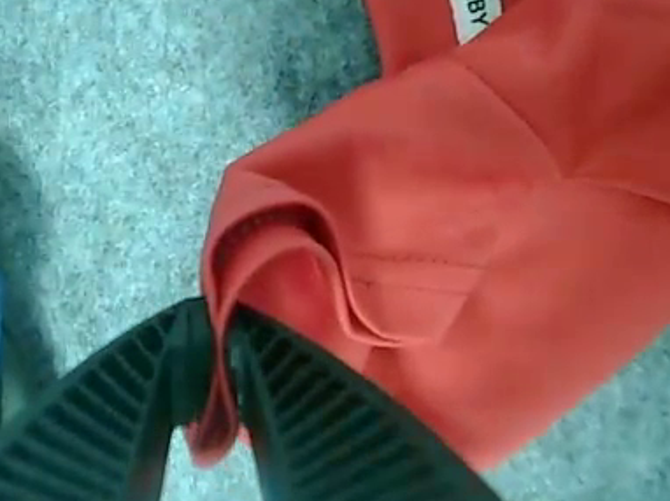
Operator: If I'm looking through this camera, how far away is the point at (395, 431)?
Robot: around 9.9 cm
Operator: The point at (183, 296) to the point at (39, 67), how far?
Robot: around 6.7 cm
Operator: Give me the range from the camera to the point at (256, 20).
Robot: around 18.0 cm
